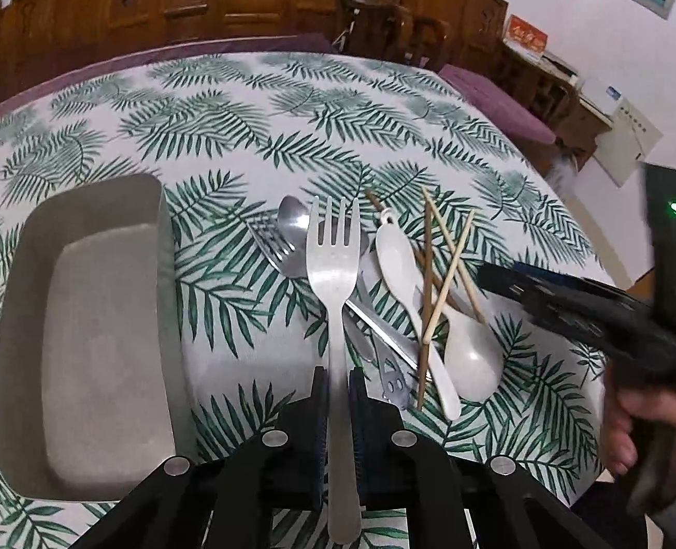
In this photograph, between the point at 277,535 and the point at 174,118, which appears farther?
the point at 174,118

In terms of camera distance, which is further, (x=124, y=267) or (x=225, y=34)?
(x=225, y=34)

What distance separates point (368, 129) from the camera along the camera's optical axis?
1.254 ft

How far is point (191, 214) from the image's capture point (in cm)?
24.7

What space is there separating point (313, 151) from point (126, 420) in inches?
11.91

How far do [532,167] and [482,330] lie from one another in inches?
15.71

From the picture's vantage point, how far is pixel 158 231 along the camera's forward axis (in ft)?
0.557

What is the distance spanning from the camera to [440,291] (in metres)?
0.249

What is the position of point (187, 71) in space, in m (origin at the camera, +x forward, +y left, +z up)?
(0.424, 0.258, 0.357)

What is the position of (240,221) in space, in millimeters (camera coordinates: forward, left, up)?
(252, 80, 45)

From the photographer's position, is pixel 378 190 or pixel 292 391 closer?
pixel 292 391

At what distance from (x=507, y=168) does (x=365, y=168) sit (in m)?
0.252

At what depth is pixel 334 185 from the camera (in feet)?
0.985

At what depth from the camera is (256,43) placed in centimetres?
85.3

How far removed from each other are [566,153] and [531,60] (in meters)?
0.532

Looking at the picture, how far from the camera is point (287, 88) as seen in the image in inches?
16.42

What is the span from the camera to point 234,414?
0.553ft

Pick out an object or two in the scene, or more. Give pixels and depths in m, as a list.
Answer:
- grey tray (80, 338): 0.164 m
- metal fork (334, 277): 0.167 m
